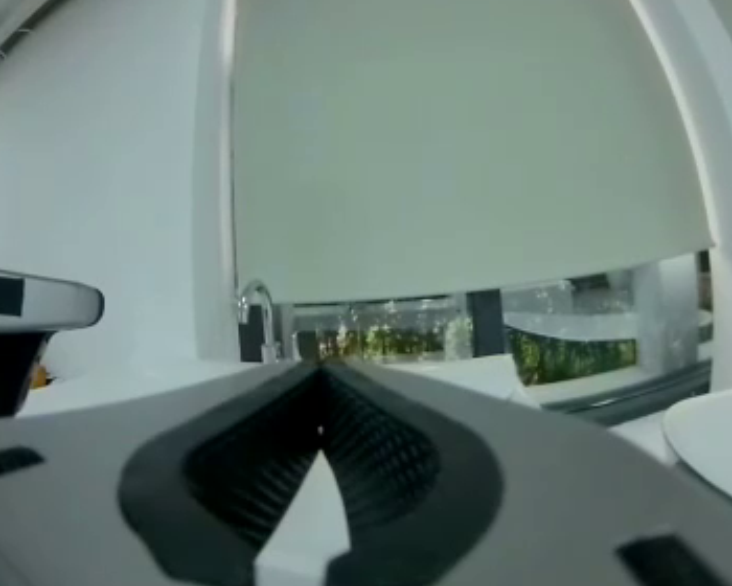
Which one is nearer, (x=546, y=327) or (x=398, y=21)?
(x=398, y=21)

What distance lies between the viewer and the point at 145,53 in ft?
2.47

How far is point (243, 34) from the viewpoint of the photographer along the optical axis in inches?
33.76

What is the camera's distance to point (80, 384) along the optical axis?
0.61 m

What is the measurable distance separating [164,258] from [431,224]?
759 mm

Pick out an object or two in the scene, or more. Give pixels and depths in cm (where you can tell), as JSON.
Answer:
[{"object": "faucet", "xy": [268, 348], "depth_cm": 68.8}, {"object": "drawn window blind", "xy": [471, 101]}]

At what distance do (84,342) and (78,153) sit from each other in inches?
27.91

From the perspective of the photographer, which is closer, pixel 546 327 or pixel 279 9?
pixel 279 9

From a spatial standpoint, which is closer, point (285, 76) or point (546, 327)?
point (285, 76)

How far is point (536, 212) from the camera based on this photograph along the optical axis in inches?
31.58

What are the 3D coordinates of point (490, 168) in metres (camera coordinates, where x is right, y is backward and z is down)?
(0.351, -0.805, -0.326)

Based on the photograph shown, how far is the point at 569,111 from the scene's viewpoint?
2.460ft

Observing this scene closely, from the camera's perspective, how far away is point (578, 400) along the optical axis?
1073 millimetres

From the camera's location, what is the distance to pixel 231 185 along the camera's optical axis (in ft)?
3.02

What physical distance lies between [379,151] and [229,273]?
59.9cm

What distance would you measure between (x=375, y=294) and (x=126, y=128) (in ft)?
3.24

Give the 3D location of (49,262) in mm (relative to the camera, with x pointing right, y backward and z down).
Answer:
(-1220, -897, -35)

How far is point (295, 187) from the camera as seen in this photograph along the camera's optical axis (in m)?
0.89
